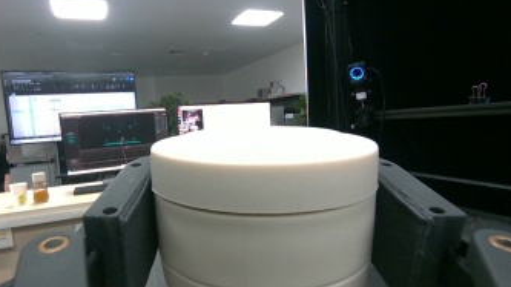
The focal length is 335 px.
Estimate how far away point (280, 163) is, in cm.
6.6
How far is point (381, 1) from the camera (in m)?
1.17
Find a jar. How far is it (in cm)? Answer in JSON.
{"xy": [263, 215], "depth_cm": 6.6}
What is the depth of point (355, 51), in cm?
124.0
